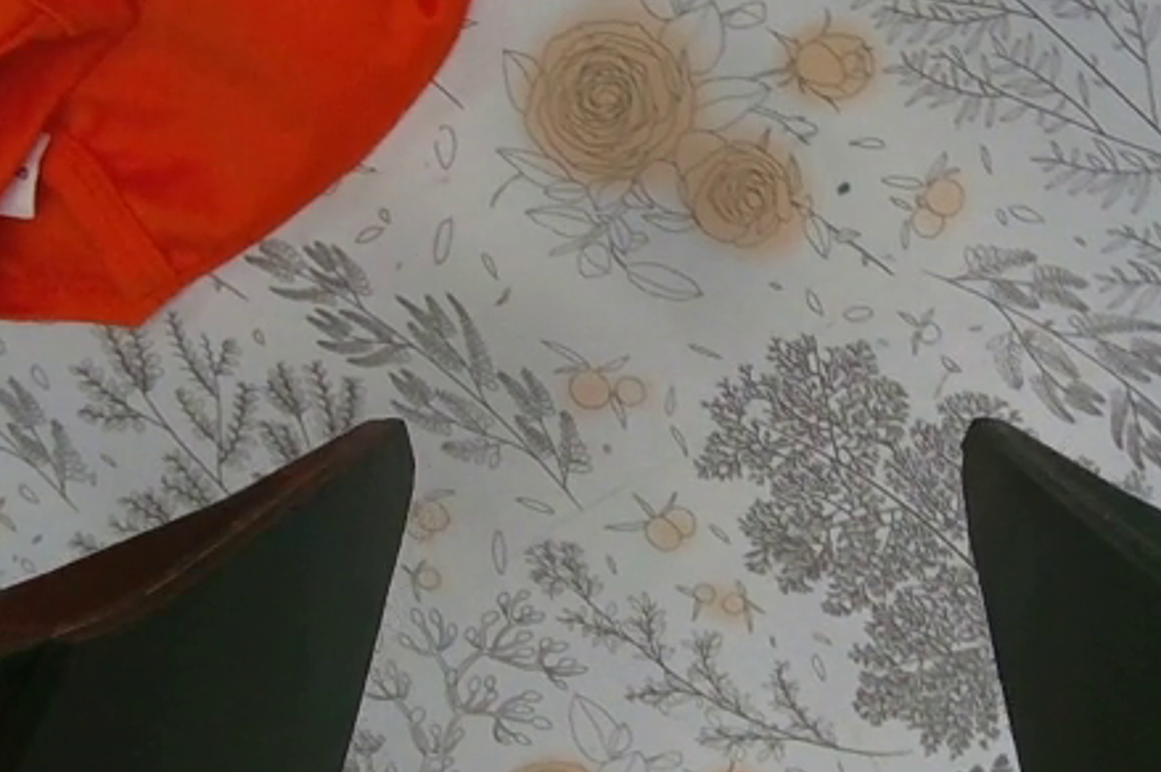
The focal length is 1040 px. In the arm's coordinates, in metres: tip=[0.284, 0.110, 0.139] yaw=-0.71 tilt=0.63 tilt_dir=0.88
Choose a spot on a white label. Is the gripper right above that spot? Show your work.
White label: pixel (19, 194)
Where the gripper would land: (697, 263)
Gap right in the image ≈ -0.170 m
Gap up in the image ≈ 0.020 m
Image right, in the arm's axes = (cos(yaw), sin(yaw)) = (cos(-0.71), sin(-0.71)) = (0.758, -0.652)
Image up, in the arm's axes = (-sin(yaw), cos(yaw)) = (0.652, 0.758)
Move = gap right × image right + gap up × image up = -0.170 × (0.758, -0.652) + 0.020 × (0.652, 0.758) = (-0.116, 0.126) m
Goal = tip + move = (0.284, 0.110) + (-0.116, 0.126) = (0.168, 0.236) m
Distance to move = √((-0.116)² + 0.126²) = 0.171 m
Lined up (within 0.02 m)? 0.171 ≥ 0.02, so no
